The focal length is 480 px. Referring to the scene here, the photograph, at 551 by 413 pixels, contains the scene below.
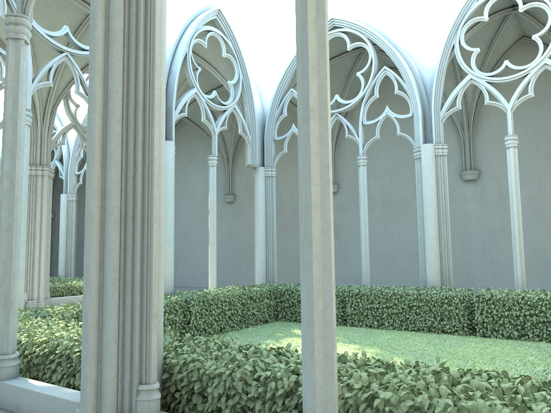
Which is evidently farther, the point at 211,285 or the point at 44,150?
the point at 44,150

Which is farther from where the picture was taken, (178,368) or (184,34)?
(184,34)

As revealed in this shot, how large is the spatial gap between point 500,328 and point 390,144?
26.9 ft

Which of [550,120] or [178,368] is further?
[550,120]

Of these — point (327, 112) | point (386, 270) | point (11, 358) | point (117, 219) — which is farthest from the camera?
point (386, 270)

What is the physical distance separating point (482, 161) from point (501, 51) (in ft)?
10.4

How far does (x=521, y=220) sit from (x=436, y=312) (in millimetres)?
2585

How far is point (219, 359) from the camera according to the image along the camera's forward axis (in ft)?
12.7

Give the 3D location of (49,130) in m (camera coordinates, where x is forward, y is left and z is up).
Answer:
(12.84, 6.09, 2.05)

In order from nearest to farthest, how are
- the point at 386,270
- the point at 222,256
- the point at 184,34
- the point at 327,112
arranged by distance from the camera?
the point at 327,112, the point at 184,34, the point at 386,270, the point at 222,256

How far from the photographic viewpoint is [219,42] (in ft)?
39.4

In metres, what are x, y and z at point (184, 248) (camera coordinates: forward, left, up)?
(20.56, 3.91, -1.80)

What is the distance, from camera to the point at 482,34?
12.9 metres

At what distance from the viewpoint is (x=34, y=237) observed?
12338 mm

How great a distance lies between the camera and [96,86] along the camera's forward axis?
346cm

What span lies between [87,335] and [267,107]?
11291mm

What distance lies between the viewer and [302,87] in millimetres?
2718

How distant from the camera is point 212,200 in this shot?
11.4 m

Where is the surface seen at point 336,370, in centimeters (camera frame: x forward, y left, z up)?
(258, -33, -89)

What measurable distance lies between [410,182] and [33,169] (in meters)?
11.0

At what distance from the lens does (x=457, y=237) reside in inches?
565

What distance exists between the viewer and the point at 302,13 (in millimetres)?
2758

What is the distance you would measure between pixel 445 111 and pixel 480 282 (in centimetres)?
583
